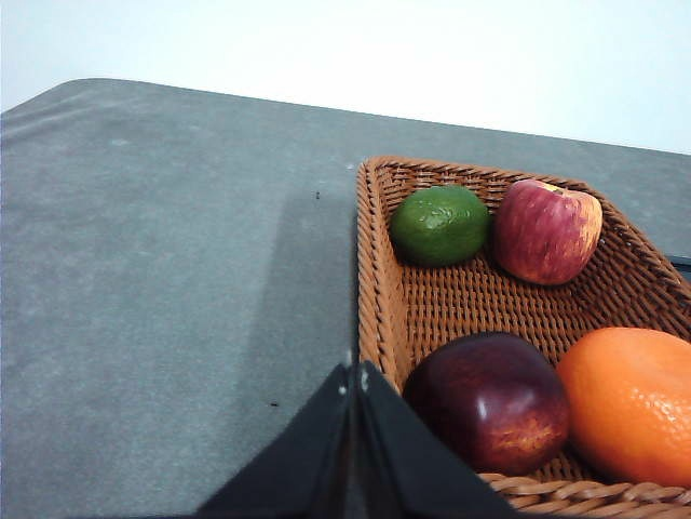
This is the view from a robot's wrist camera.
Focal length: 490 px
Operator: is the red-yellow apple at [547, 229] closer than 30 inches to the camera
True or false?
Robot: true
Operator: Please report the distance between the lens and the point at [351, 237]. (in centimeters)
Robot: 41.1
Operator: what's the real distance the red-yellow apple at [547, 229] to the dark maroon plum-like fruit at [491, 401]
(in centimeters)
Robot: 17.2
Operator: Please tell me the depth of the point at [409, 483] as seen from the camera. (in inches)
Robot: 3.0
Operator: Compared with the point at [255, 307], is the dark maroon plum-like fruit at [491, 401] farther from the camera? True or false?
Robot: false
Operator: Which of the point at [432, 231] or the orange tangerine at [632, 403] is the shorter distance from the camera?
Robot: orange tangerine at [632, 403]
